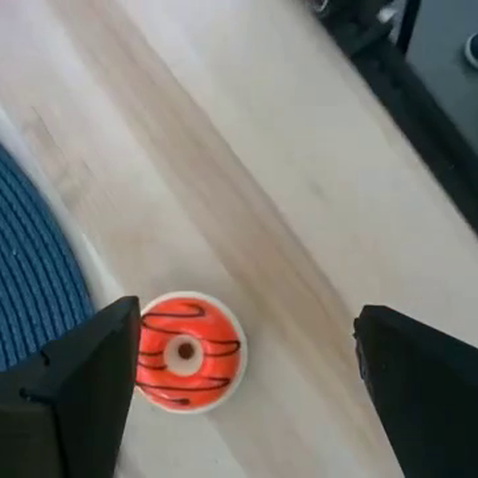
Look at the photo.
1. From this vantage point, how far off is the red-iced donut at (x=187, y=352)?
17.4 cm
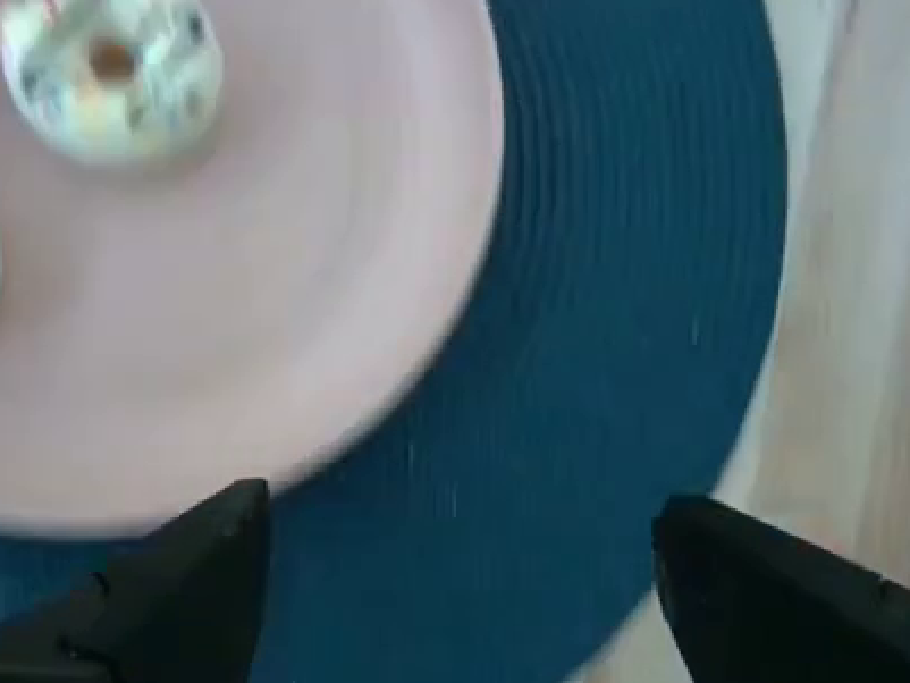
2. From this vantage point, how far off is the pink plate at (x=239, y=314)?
19.0 cm
